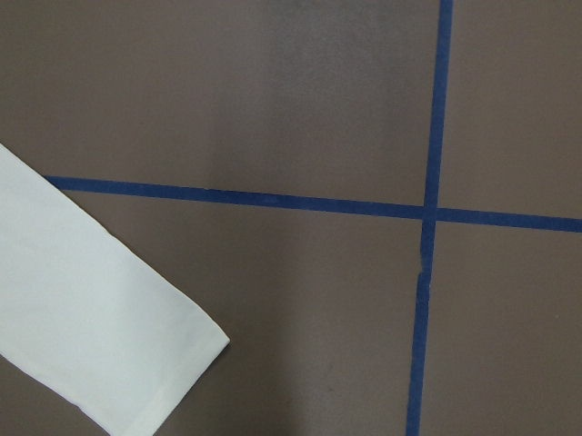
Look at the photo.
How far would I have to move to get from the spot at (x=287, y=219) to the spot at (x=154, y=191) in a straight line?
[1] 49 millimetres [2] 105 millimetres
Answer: 2
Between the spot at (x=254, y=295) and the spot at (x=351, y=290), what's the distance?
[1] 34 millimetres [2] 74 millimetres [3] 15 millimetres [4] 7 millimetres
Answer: 2
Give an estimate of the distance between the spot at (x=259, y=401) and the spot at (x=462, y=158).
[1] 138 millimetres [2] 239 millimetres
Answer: 2
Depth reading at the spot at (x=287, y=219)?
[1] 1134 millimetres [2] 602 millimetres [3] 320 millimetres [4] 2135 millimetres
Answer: 3
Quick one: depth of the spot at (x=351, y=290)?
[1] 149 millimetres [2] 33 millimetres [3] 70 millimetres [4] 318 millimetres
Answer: 4
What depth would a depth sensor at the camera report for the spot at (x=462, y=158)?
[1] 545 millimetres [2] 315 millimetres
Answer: 2
